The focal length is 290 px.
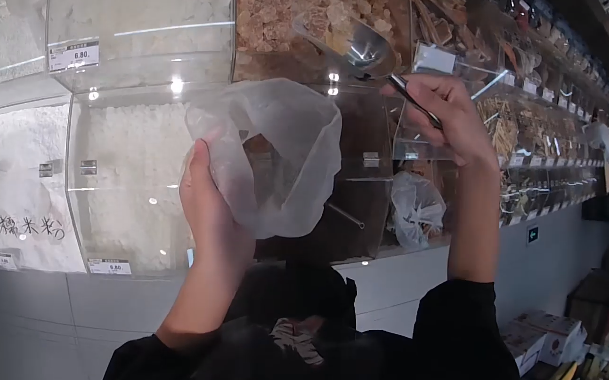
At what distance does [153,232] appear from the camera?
57.6 centimetres

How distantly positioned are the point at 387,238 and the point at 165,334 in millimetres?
673

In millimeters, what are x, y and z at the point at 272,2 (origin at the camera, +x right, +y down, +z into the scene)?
(-42, -331, 436)

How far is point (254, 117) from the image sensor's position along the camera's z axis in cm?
40.1

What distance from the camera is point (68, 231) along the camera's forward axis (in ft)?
1.489

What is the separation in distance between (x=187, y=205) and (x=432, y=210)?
69.0cm

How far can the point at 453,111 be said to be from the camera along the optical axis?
0.267 metres

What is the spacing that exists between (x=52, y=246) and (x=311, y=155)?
22.45 inches

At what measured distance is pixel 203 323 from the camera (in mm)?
295

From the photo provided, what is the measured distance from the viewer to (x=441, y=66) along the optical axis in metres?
0.519

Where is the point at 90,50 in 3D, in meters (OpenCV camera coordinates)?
(-0.331, -0.228, 0.333)

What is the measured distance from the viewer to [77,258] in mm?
468

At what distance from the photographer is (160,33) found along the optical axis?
0.403 meters

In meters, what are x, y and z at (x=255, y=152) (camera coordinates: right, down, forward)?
(-0.089, -0.069, 0.524)

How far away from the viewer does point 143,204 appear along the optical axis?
0.566m

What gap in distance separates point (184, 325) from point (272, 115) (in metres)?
0.287

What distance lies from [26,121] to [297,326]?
0.683 m
